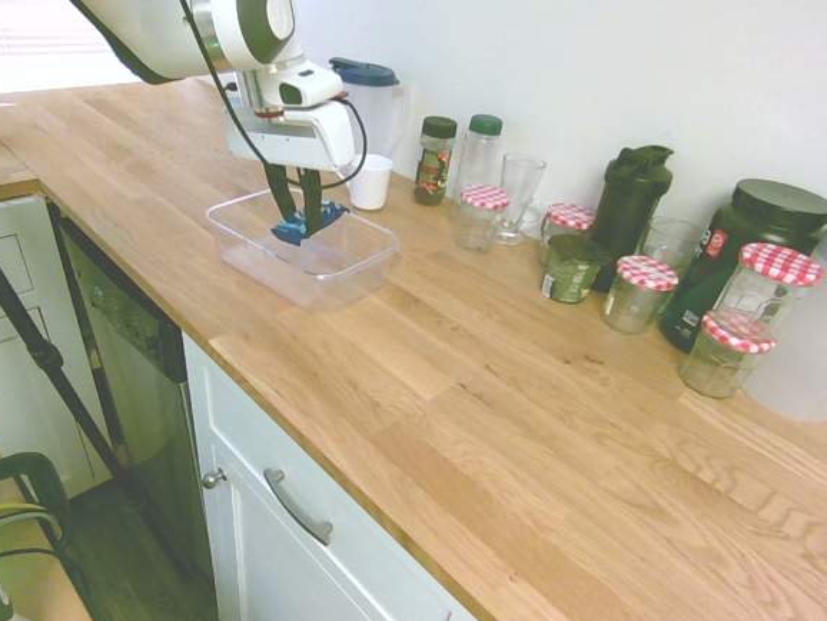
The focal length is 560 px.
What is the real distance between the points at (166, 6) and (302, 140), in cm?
20.0
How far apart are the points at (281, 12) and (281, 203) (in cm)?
26.1
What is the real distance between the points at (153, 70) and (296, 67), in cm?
16.0
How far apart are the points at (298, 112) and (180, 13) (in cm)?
15.8
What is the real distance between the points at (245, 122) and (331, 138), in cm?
15.0
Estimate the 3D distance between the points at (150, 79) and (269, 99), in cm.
12.8
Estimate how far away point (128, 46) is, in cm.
54.7
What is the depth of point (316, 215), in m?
0.762
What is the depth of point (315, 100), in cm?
62.5
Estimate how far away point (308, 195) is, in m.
0.733
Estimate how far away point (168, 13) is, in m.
0.528
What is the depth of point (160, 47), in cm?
54.7
